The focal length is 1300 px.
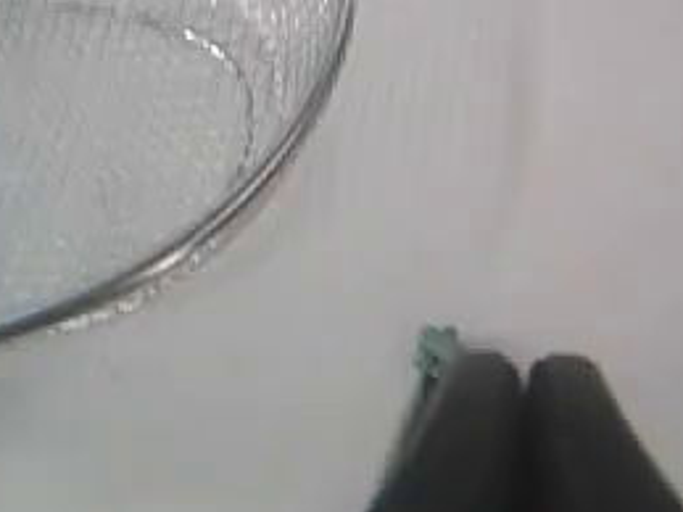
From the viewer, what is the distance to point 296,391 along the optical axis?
0.371m

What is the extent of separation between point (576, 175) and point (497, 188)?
0.024 m

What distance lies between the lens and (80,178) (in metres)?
0.430

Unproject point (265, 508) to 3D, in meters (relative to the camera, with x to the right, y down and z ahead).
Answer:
(-0.019, 0.065, 0.356)

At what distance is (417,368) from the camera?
364mm

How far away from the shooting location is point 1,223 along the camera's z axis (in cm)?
42.8

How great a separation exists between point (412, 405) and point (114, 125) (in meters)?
0.148

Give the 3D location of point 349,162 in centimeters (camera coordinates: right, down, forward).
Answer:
(0.2, -2.9, 40.6)

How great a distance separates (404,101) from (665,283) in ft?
0.348

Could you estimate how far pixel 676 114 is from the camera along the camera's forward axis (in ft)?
1.261

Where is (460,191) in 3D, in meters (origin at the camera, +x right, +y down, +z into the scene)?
(0.035, -0.019, 0.390)

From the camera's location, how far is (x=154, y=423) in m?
0.377

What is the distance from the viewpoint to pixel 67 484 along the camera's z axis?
1.230ft

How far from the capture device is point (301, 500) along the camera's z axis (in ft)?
1.162

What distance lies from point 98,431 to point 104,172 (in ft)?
0.293

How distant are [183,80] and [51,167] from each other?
5.0cm

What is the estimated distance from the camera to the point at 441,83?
414 mm

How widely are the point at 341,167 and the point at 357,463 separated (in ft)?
0.316
